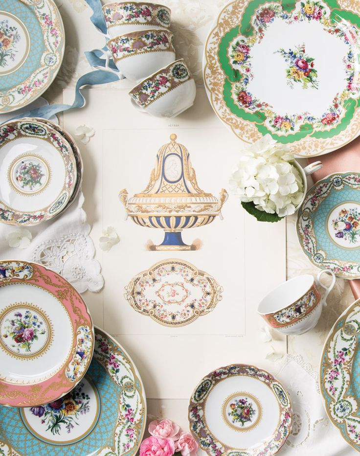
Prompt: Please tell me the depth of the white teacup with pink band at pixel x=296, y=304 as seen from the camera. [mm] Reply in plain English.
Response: The white teacup with pink band at pixel x=296, y=304 is at a depth of 800 millimetres.

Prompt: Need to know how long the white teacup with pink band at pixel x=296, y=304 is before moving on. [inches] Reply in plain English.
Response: The true length of the white teacup with pink band at pixel x=296, y=304, not its pixel size, is 4.1 inches.

